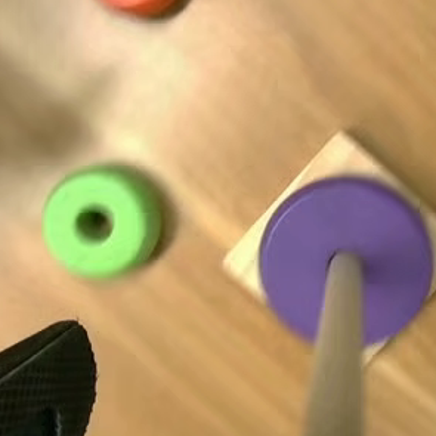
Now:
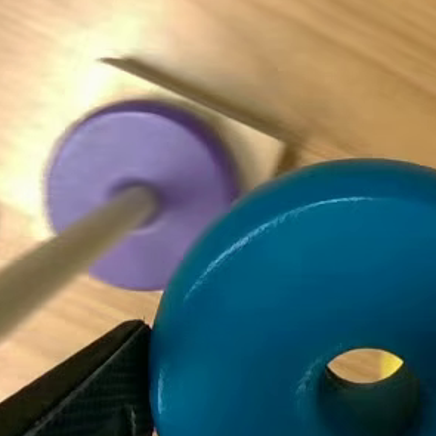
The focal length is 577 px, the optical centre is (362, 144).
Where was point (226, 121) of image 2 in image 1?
[428, 216]
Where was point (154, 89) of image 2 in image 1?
[378, 171]
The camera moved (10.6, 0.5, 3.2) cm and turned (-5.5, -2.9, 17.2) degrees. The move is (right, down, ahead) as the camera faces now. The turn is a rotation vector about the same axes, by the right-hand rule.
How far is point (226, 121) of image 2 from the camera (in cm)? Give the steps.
Same point in image 1: (428, 216)
Lens distortion: small
Corrected for the turn = (428, 216) rotated by (5.5, 2.9, -17.2) degrees = (467, 134)
Parallax in x = 467 − 226 = 241 px
Pixels from centre = 467 − 362 = 105 px
Depth = (focal length × move right − pixels from centre × move ahead) / parallax = (577 × 10.6 − 105 × 3.2) / 241 = (6116.2 − 336) / 241 = 5780.2 / 241 = 24.0 cm
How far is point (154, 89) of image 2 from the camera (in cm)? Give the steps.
Same point in image 1: (378, 171)
Lens distortion: small
Corrected for the turn = (378, 171) rotated by (5.5, 2.9, -17.2) degrees = (406, 106)
Parallax in x = 406 − 154 = 252 px
Pixels from centre = 406 − 362 = 44 px
Depth = (focal length × move right − pixels from centre × move ahead) / parallax = (577 × 10.6 − 44 × 3.2) / 252 = (6116.2 − 140.8) / 252 = 5975.4 / 252 = 23.7 cm
